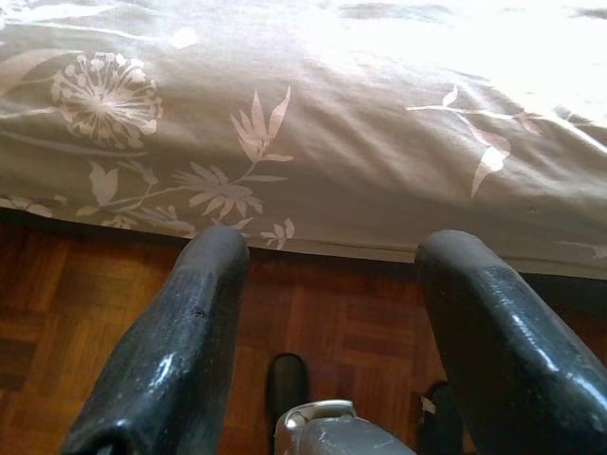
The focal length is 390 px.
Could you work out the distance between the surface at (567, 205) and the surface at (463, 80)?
I'd say 14 cm.

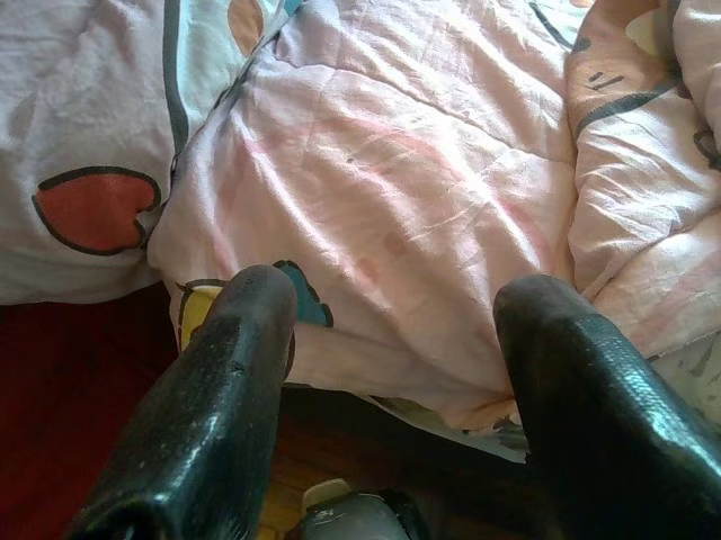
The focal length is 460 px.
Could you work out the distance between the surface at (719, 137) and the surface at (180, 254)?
I'd say 30 cm.

